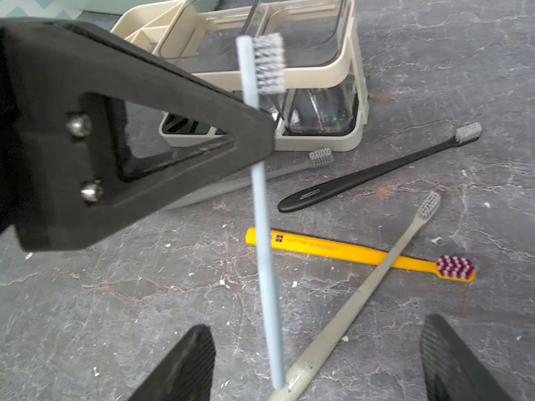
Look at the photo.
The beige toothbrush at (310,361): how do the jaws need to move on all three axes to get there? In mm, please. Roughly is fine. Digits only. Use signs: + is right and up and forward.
-1, -122, 79
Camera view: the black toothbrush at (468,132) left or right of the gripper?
right
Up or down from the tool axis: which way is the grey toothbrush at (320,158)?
down
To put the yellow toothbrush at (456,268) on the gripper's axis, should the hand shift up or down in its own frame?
down
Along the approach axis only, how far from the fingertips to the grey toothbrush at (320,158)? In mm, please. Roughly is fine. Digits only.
208
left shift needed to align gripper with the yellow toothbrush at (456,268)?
no
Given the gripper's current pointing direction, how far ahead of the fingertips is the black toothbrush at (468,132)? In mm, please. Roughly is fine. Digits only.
189
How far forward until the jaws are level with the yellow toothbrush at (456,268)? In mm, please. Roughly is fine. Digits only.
102
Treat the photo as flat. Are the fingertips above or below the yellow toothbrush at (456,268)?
below
